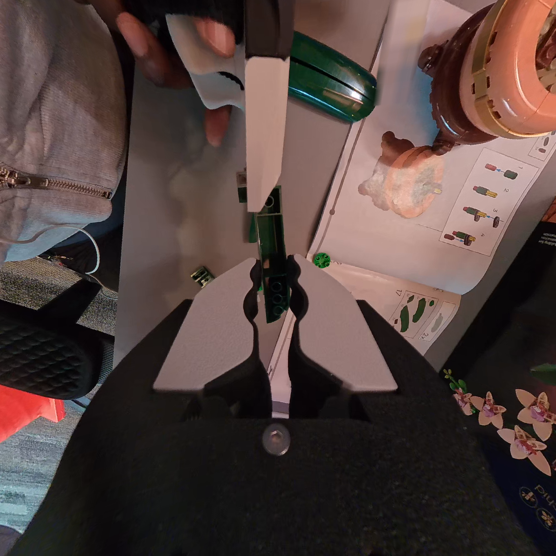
<question>Please report the distance between the lens and the surface at 520,28.
(A) 207 mm
(B) 113 mm</question>
<answer>(B) 113 mm</answer>
<question>Identify whichever of the surface at 439,320 and the open instruction booklet located at 376,240 lies farther from the camera.
(A) the open instruction booklet located at 376,240
(B) the surface at 439,320</question>
<answer>(B) the surface at 439,320</answer>
<question>closer one? the grey table located at 316,168 / the surface at 10,335
(A) the surface at 10,335
(B) the grey table located at 316,168</question>
<answer>(B) the grey table located at 316,168</answer>
<question>I need to know: is the surface at 20,288 nearer the camera than the surface at 405,170 is?
(A) Yes
(B) No</question>
<answer>(B) No</answer>
<question>Camera distance of the surface at 146,294?
(A) 65 mm
(B) 237 mm
(C) 124 mm</question>
<answer>(B) 237 mm</answer>
<question>the depth at the surface at 173,14?
(A) 160 mm
(B) 85 mm
(C) 301 mm</question>
<answer>(B) 85 mm</answer>
